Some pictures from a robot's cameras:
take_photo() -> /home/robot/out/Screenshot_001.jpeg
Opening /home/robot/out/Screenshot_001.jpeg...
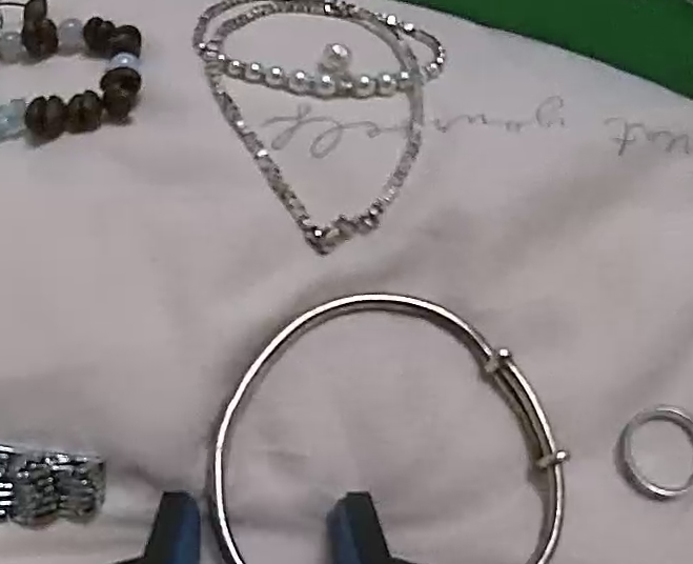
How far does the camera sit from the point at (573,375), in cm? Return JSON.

{"result_cm": 12.6}

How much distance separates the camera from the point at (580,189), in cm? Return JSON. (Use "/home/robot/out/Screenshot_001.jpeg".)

{"result_cm": 15.5}

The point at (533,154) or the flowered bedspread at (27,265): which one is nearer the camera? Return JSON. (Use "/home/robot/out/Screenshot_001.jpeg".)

{"result": "flowered bedspread at (27,265)"}

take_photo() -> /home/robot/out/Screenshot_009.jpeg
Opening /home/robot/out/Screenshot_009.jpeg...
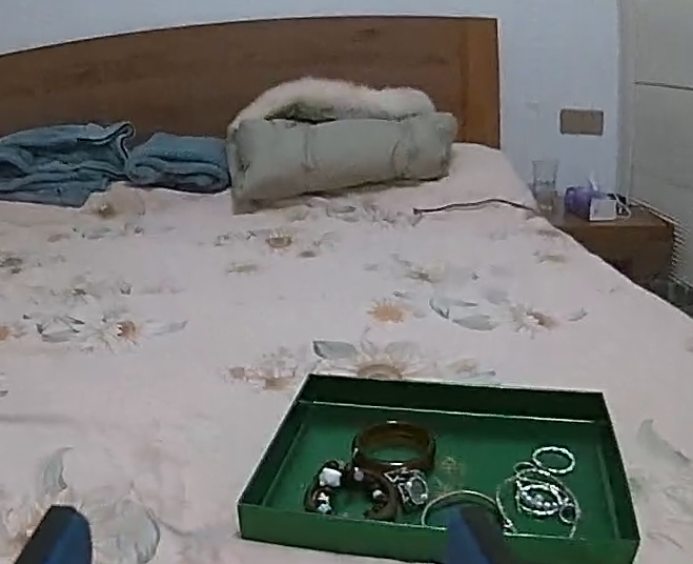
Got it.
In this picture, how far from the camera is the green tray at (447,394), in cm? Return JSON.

{"result_cm": 62.8}

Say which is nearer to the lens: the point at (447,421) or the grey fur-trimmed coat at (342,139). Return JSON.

{"result": "point at (447,421)"}

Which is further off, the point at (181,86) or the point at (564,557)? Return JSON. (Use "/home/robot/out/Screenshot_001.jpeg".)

{"result": "point at (181,86)"}

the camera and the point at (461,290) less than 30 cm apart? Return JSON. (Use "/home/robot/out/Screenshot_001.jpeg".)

{"result": true}

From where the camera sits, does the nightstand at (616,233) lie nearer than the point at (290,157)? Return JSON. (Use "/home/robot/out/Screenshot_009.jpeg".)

{"result": false}

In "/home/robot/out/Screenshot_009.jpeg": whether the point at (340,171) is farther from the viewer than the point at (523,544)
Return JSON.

{"result": true}

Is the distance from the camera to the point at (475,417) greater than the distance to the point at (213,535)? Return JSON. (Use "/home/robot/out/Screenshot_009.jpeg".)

{"result": true}

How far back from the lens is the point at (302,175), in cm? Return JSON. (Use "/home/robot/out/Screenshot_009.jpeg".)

{"result_cm": 147.2}

